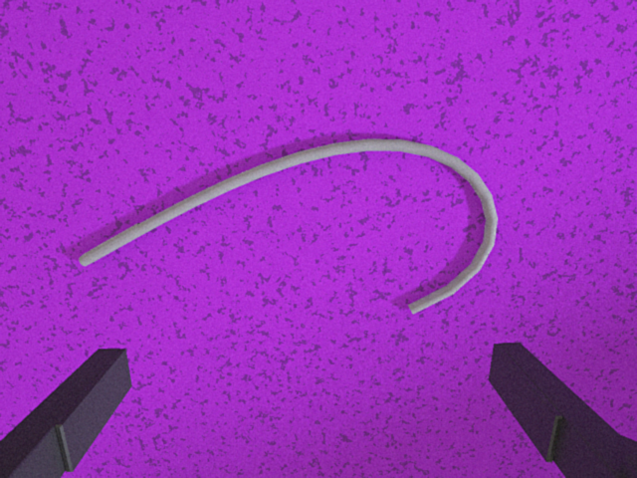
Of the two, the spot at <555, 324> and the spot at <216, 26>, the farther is the spot at <555, 324>.
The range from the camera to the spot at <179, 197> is 21.9 cm.
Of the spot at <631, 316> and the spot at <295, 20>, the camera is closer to the spot at <295, 20>.
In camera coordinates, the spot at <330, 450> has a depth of 27.0 cm.
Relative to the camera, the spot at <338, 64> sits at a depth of 20.1 cm.
